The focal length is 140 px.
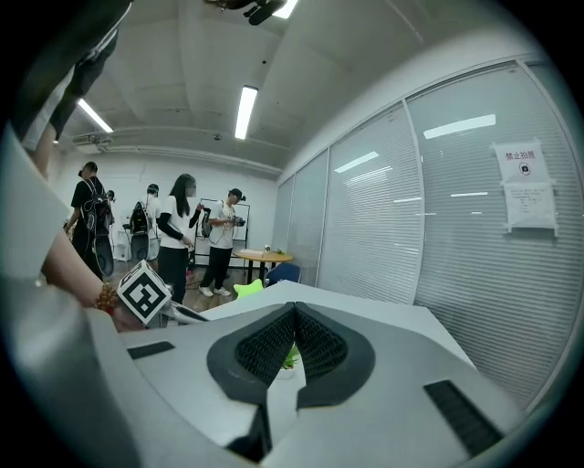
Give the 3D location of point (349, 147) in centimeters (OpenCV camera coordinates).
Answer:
(64.5, -100.3, 136.2)

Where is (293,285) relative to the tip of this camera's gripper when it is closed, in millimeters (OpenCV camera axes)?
(4, 317, 862)

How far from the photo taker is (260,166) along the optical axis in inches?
122.57

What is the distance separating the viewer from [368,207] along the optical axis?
113.2cm

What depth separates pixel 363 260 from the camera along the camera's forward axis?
1126 mm

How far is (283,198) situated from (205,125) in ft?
9.534

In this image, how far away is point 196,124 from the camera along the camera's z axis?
8.406 ft

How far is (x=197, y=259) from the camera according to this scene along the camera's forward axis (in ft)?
10.432

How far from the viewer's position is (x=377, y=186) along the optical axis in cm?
105.5

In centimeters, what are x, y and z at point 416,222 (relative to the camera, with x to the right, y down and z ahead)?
(83.2, -8.4, 74.9)

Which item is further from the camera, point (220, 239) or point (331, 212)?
point (220, 239)

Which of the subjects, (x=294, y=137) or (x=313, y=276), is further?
(x=294, y=137)

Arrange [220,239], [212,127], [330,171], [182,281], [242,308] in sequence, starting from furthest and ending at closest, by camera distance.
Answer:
[212,127], [220,239], [330,171], [182,281], [242,308]

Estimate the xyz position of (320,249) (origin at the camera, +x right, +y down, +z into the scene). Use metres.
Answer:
(0.337, 0.177, 1.692)

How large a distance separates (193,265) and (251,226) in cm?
178.6

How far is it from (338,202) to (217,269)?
2087 millimetres

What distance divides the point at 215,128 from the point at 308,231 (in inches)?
144.30

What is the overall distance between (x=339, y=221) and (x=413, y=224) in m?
0.758

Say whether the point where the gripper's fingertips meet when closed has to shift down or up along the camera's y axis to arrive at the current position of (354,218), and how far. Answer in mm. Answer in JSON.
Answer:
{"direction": "up", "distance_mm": 218}

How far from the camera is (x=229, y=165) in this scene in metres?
3.222

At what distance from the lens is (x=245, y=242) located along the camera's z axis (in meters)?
3.411

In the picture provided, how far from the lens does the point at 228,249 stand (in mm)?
2141

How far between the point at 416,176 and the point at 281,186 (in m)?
3.057

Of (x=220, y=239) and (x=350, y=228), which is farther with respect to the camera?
(x=220, y=239)

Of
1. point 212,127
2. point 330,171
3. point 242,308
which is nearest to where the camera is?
point 242,308

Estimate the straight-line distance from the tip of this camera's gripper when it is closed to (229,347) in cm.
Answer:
6.0

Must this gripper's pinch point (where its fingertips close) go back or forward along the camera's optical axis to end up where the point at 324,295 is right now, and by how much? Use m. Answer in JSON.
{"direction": "forward", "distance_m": 0.721}
